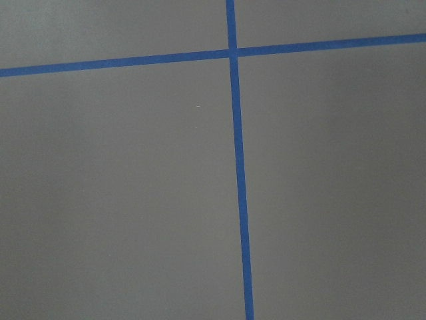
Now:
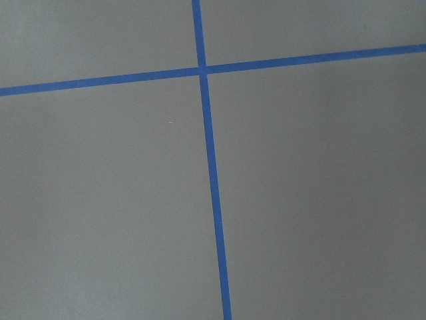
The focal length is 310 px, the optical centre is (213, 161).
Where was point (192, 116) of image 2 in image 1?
[220, 100]
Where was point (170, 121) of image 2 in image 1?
[198, 105]
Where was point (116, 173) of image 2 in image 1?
[140, 156]
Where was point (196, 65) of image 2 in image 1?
[227, 47]
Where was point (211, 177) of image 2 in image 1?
[237, 164]
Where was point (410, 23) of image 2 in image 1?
out of view
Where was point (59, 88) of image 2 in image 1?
[86, 68]
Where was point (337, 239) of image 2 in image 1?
[367, 233]
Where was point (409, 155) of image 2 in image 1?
out of view
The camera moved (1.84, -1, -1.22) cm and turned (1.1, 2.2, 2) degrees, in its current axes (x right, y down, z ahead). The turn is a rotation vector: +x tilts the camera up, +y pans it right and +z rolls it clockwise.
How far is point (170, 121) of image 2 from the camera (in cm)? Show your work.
In image 1: (198, 105)
Lens distortion: small
Corrected for the turn = (198, 105) rotated by (-1.1, -2.2, -2) degrees = (184, 112)
Parallax in x = 184 - 170 = 14 px
Pixels from centre = 184 - 213 = -29 px
Depth = (focal length * move right - pixels from centre * move ahead) / parallax = (310 * 1.84 - (-29) * (-1.22)) / 14 = (570.4 - 35.38) / 14 = 535.02 / 14 = 38.2 cm
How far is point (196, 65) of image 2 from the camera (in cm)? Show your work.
In image 1: (227, 47)
Lens distortion: small
Corrected for the turn = (227, 47) rotated by (-1.1, -2.2, -2) degrees = (211, 54)
Parallax in x = 211 - 196 = 15 px
Pixels from centre = 211 - 213 = -2 px
Depth = (focal length * move right - pixels from centre * move ahead) / parallax = (310 * 1.84 - (-2) * (-1.22)) / 15 = (570.4 - 2.44) / 15 = 567.96 / 15 = 37.9 cm
